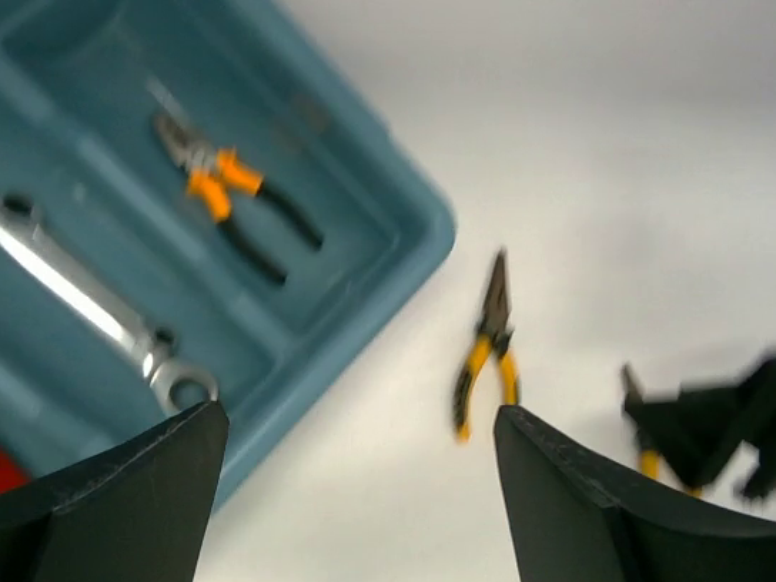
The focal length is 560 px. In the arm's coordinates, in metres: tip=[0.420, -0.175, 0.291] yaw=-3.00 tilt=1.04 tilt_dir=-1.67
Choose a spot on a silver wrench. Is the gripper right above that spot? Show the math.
Silver wrench: pixel (64, 286)
Where the gripper would land: (250, 412)
Offset right in the image ≈ -0.110 m
Offset up in the image ≈ 0.079 m
Image right, in the arm's axes = (cos(yaw), sin(yaw)) = (cos(-3.00), sin(-3.00)) = (-0.990, -0.141)
Image up, in the arm's axes = (-sin(yaw), cos(yaw)) = (0.141, -0.990)
Move = offset right × image right + offset up × image up = -0.110 × (-0.990, -0.141) + 0.079 × (0.141, -0.990) = (0.120, -0.063) m
Target = tip + move = (0.420, -0.175) + (0.120, -0.063) = (0.540, -0.238) m
Length of the move = √(0.120² + (-0.063)²) = 0.136 m
Lined up (within 0.02 m)? 0.136 ≥ 0.02, so no
